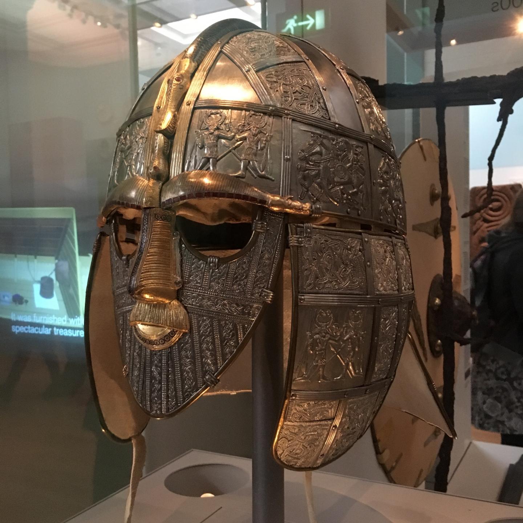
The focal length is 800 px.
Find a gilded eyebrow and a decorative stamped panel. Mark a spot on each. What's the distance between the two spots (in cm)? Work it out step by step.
Gilded eyebrow: pixel (132, 195), depth ≈ 57.7 cm
Decorative stamped panel: pixel (236, 145), depth ≈ 57.2 cm
Offset in the image plane ≈ 8.3 cm
Depth offset = 57.7 − 57.2 = 0.5 cm
Total distance = √(offset in the image plane² + depth offset²) = √(8.3² + 0.5²) = 8.3 cm
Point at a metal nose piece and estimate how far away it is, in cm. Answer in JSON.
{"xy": [157, 259], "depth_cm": 57.4}
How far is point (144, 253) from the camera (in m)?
0.576
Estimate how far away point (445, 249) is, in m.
0.862
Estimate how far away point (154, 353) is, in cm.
59.3
